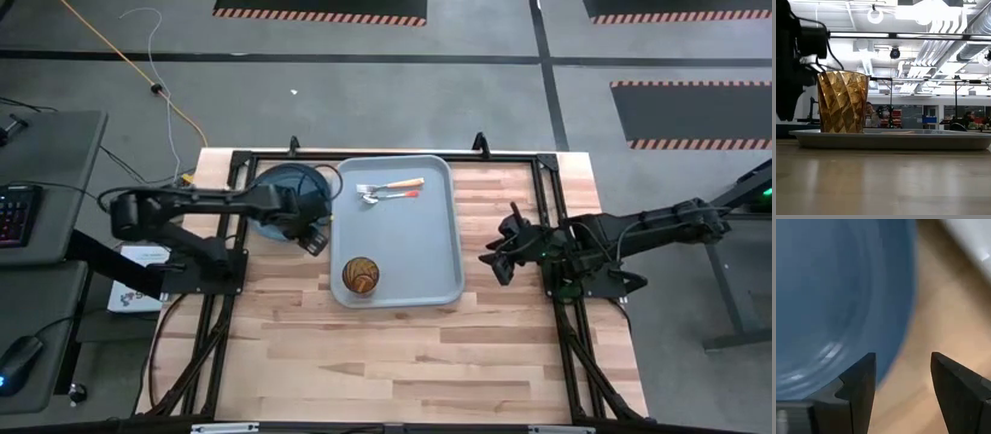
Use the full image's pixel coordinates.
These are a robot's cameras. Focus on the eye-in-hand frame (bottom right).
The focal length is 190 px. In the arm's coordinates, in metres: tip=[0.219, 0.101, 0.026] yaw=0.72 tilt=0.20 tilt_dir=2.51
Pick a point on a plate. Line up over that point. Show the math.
Plate: pixel (785, 296)
Where the gripper would land: (904, 345)
Offset right in the picture ≈ -0.086 m
Offset up in the picture ≈ 0.037 m
Picture right, in the arm's axes = (cos(yaw), sin(yaw)) = (cos(0.72), sin(0.72)) = (0.752, 0.659)
Picture up, in the arm's axes = (-sin(yaw), cos(yaw)) = (-0.659, 0.752)
Move = offset right * picture right + offset up * picture up = -0.086 * (0.752, 0.659) + 0.037 * (-0.659, 0.752) = (-0.089, -0.029) m
Target = tip + move = (0.219, 0.101) + (-0.089, -0.029) = (0.130, 0.072) m
Length of the move = sqrt((-0.089)^2 + (-0.029)^2) = 0.094 m
Lined up before moving (within 0.02 m)? 0.094 >= 0.02, so no
